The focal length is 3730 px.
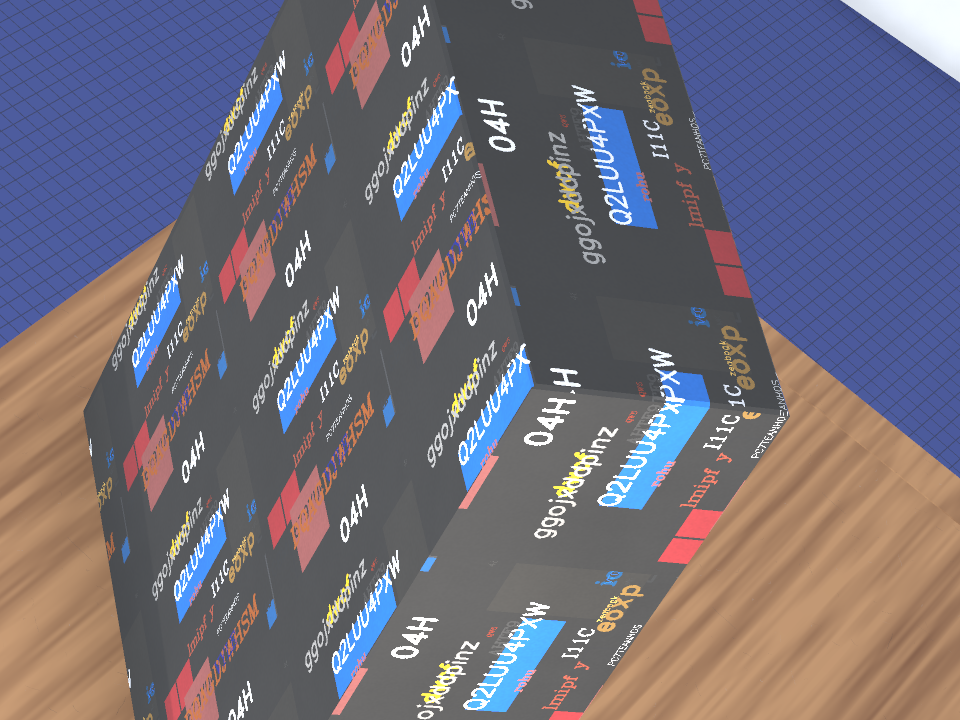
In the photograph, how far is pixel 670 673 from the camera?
3.341 feet

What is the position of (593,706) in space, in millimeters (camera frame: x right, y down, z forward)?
(30, 93, 999)

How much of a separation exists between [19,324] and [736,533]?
215.3 centimetres

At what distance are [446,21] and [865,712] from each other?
0.309 meters

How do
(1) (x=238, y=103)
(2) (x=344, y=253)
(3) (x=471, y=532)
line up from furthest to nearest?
(1) (x=238, y=103)
(2) (x=344, y=253)
(3) (x=471, y=532)

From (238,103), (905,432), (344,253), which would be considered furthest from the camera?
(905,432)

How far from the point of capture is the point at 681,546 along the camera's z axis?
79.7cm

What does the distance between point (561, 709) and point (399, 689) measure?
4.1 centimetres

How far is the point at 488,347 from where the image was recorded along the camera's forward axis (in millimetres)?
764

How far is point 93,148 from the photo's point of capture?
3340 mm

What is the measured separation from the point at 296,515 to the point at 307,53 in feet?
0.359

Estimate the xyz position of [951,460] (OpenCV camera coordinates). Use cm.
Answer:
(44.4, 9.5, 351.5)

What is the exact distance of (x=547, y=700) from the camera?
0.833m

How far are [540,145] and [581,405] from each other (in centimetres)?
6.9

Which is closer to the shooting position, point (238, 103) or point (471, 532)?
point (471, 532)

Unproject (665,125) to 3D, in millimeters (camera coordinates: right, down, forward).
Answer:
(40, -51, 813)

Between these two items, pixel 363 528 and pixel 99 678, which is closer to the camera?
pixel 363 528

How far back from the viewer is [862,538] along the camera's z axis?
1.083 meters

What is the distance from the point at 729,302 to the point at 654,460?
0.039 metres

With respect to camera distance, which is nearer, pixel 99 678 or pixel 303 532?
pixel 303 532

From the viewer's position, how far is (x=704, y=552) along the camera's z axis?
1.054 meters

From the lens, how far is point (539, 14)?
821mm

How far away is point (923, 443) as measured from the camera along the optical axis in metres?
3.515
